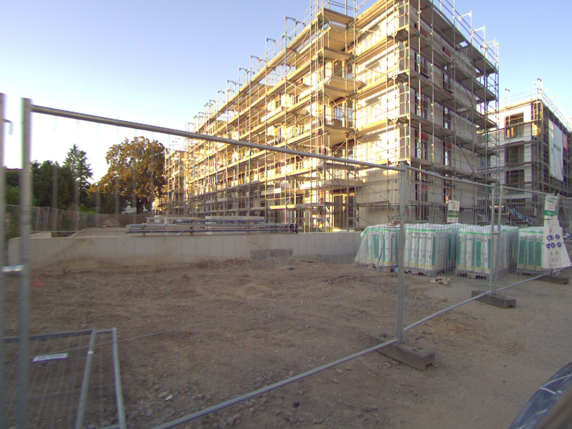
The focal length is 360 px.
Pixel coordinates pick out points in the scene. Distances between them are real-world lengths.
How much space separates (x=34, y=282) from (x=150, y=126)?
7012 millimetres

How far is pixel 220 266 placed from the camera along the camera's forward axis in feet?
32.0

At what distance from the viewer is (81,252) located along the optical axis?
845cm

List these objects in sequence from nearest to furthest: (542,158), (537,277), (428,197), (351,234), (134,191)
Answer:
(537,277)
(351,234)
(428,197)
(542,158)
(134,191)

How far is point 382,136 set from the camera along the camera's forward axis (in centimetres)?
1984

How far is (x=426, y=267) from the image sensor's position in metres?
8.94

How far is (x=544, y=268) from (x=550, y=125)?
39.0 meters

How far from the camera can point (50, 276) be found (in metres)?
8.03

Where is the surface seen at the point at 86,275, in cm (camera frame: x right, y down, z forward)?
(-467, 137, 809)

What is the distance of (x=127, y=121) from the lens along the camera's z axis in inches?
76.4

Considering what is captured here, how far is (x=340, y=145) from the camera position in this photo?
75.7 feet

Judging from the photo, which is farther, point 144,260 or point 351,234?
point 351,234

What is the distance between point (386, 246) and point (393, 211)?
1028 cm

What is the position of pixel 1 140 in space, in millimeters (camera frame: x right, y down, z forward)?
(-1299, -327, 1554)

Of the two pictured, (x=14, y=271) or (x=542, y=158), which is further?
(x=542, y=158)

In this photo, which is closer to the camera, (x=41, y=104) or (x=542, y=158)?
(x=41, y=104)

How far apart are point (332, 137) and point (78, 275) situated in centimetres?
1691

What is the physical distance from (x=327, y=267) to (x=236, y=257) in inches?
104

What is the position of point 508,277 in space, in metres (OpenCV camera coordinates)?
(5.22, 1.42, 8.73)

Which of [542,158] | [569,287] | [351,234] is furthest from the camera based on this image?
[542,158]

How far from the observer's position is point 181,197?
66.9 m

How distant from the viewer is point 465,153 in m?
25.2

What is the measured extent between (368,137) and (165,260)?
1500 cm
